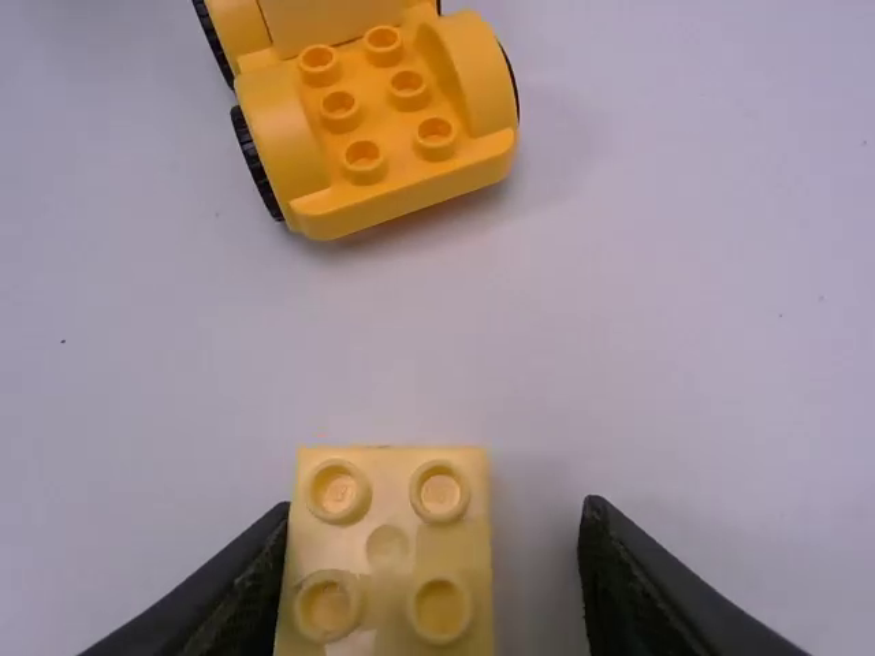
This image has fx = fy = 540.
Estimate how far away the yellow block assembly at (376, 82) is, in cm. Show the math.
Actual size ≈ 5.7 cm
Opposite edges: (236, 128), (497, 44)
Apparent size = sqrt((497 - 236)^2 + (128 - 44)^2) = 274 px
Depth = focal length * actual size / apparent size = 540 * 5.7 / 274 = 11.2 cm
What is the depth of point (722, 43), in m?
0.16
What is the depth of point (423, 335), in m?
0.12
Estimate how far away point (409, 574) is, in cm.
7.9
